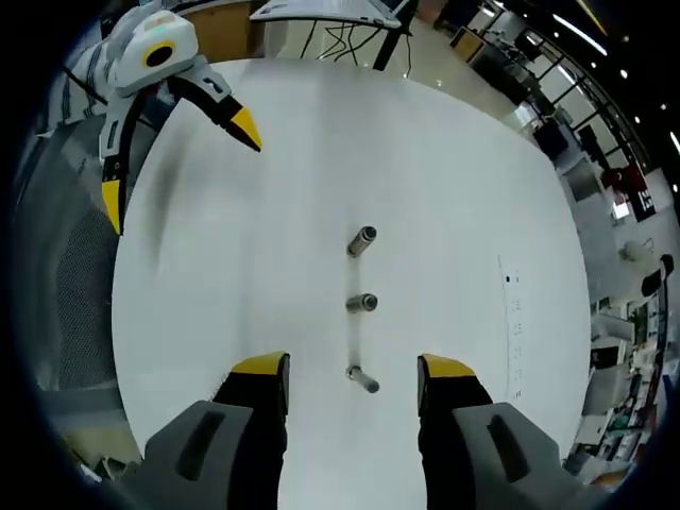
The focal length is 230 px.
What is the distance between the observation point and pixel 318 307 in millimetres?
226

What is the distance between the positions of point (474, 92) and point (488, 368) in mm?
3442

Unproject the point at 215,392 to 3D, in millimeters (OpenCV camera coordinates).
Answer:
(-139, 139, 173)

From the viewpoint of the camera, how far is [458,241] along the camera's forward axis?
29.8cm

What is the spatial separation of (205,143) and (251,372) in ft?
1.002

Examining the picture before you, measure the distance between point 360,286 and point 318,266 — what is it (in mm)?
51

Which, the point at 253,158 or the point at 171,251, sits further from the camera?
the point at 253,158

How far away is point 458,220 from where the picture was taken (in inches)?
12.18

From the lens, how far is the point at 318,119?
0.961ft

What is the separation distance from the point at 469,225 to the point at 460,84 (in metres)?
3.177

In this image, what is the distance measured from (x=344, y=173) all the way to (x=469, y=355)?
29.7 cm

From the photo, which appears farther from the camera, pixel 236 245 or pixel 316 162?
pixel 316 162

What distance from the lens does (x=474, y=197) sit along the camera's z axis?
337 mm

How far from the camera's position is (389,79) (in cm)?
38.3

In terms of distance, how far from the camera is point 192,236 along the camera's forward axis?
8.17 inches

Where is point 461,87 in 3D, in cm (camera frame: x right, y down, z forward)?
(147.6, -225.2, 203.0)

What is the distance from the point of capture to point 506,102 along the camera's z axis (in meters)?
2.539

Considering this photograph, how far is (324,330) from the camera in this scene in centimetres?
22.2

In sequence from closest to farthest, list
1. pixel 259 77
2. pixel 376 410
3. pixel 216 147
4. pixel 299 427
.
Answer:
pixel 299 427
pixel 376 410
pixel 216 147
pixel 259 77

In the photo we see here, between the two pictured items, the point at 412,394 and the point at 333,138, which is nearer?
the point at 412,394

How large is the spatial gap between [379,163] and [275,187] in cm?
14.9

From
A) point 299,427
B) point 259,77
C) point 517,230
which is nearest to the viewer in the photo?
point 299,427

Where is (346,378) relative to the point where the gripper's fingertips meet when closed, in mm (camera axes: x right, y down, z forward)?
(-6, 64, 88)

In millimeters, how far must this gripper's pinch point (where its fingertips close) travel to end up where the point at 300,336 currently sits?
104

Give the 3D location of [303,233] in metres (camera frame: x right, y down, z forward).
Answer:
(-0.050, -0.028, 0.242)

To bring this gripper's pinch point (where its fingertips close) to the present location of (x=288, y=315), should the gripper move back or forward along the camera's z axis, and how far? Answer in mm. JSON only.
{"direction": "forward", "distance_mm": 91}

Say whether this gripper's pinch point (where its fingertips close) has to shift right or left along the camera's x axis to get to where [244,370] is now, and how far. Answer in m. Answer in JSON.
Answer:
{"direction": "left", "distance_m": 0.051}
